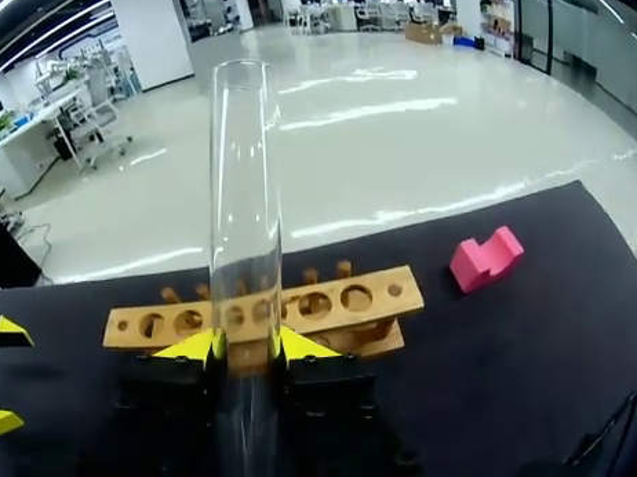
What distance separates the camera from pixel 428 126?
2240 millimetres

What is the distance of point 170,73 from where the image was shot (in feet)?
12.016

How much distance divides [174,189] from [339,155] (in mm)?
1179

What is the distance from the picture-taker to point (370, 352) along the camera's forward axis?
241mm

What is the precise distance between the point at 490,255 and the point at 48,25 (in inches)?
273.57

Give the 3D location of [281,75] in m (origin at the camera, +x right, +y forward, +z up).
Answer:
(-0.379, 3.263, 2.064)

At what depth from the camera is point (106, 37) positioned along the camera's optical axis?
10.742ft

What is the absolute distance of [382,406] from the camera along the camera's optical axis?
21.4cm

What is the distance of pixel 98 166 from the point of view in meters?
2.220

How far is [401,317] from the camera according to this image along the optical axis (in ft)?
0.892

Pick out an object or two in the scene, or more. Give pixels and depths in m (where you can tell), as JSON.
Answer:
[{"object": "pink block", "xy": [486, 258], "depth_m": 0.268}, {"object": "test tube", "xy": [246, 221]}]

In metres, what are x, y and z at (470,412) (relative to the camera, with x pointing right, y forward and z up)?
(0.144, 0.199, -0.152)

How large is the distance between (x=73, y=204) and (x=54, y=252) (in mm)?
594

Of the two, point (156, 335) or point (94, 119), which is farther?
point (94, 119)

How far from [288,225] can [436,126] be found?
5.363 feet

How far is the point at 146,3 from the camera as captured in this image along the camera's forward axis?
272.9 cm

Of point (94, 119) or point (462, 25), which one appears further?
point (462, 25)

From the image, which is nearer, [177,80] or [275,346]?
[275,346]
